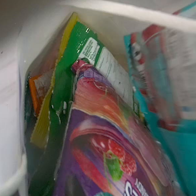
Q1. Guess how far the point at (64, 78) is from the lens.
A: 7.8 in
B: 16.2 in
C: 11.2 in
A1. A

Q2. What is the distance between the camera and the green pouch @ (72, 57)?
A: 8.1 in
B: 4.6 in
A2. A

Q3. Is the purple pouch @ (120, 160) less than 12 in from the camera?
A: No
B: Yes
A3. B

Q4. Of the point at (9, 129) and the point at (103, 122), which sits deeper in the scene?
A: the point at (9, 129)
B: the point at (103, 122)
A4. A

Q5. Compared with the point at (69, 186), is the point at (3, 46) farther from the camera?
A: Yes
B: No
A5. A

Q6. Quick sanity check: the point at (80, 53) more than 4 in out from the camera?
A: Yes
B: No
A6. A

